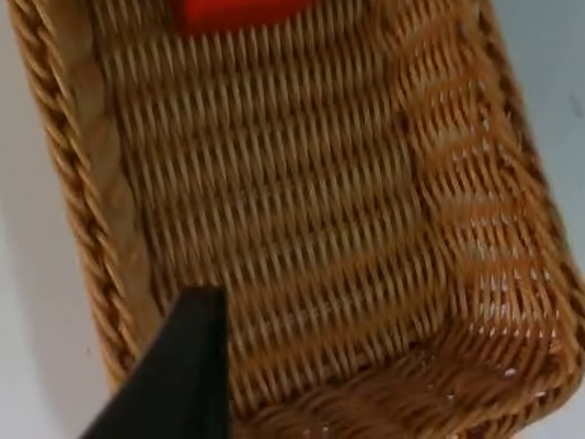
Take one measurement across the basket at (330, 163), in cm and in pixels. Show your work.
True span ≈ 18.3 cm
Edge pixels: (52, 153), (496, 28)
Span in the image = √((496 − 52)² + (153 − 28)²) = 461 px
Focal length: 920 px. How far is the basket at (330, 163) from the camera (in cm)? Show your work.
Depth = focal length × true span ÷ span in the image = 920 × 18.3 ÷ 461 = 36.5 cm
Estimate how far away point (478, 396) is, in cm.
36.5
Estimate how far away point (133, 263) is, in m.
0.364
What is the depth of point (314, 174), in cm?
40.1
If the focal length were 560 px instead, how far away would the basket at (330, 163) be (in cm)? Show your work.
Depth = focal length × true span ÷ span in the image = 560 × 18.3 ÷ 461 = 22.2 cm
